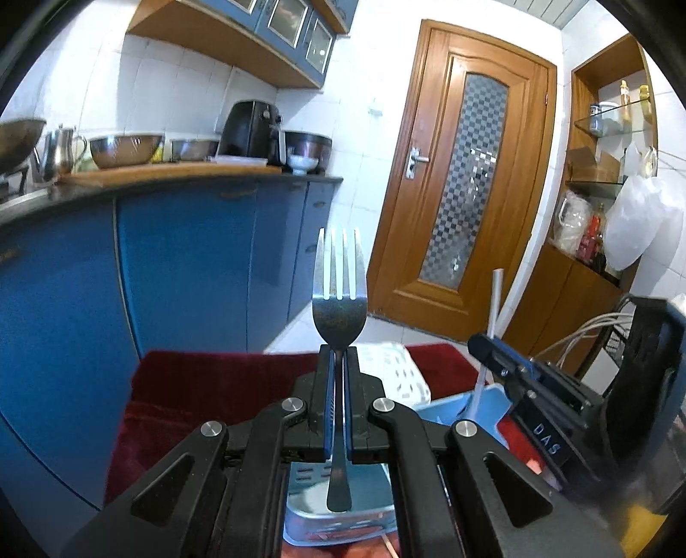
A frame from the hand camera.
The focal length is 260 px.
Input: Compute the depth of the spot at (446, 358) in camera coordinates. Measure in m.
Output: 0.464 m.
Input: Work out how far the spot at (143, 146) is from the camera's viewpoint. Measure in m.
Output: 0.413 m.
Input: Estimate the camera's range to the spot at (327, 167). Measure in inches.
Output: 52.8 in.
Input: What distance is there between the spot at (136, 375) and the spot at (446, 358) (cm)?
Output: 52.7 cm.
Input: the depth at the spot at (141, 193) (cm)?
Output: 36.0 cm.
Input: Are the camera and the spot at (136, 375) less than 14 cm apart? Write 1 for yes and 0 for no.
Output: 0
